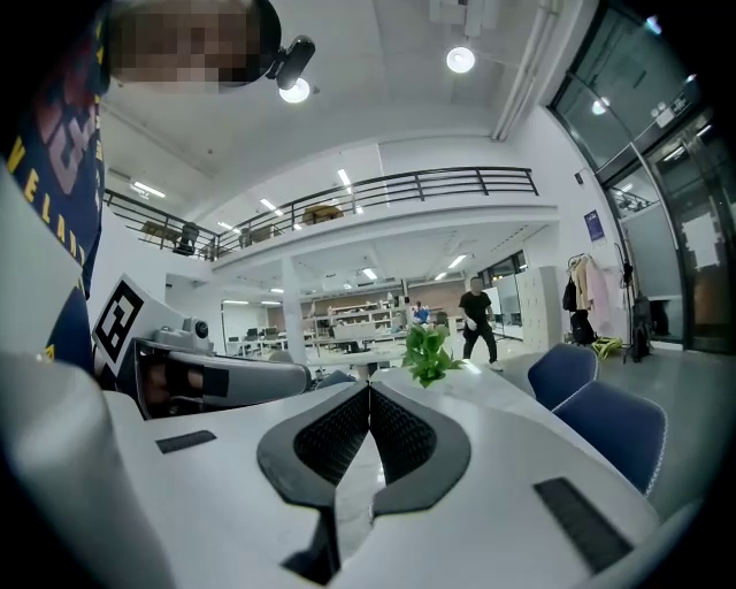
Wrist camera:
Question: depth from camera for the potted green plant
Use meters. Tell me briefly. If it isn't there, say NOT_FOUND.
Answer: Somewhere near 0.55 metres.

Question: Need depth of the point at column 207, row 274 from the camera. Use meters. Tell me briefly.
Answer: Roughly 3.26 metres from the viewpoint.

